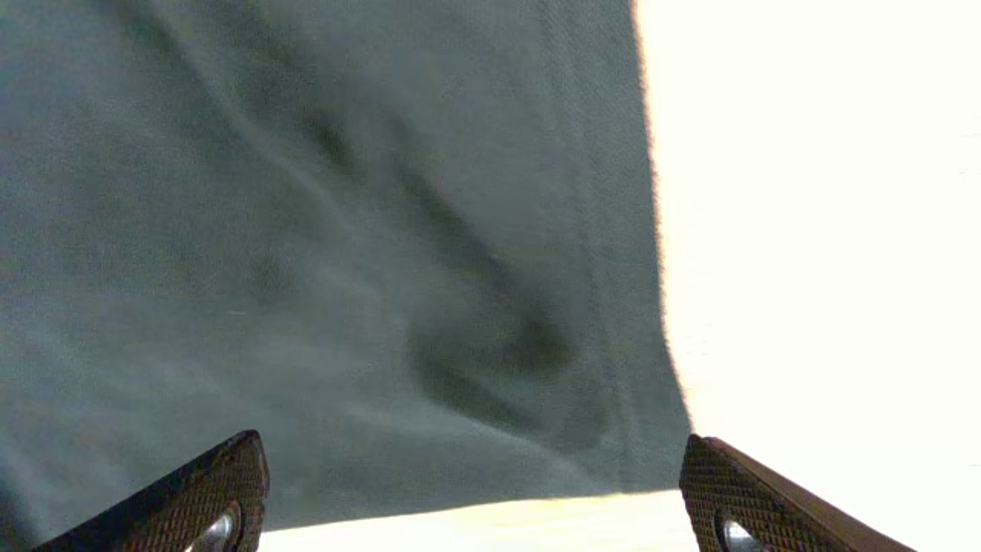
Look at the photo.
**Question:** Would the hand remain short of the black garment at (328, 259) following a 12cm forward move along its axis? Write 1 for yes and 0 for no.
**Answer:** 0

**Question:** vertical offset of the black garment at (328, 259) from the tool axis in the gripper frame, in centimetres?
**Answer:** up by 1.9cm

**Question:** How far to the side of the end effector does the black garment at (328, 259) lie, in centimetres?
**Answer:** left by 4.2cm

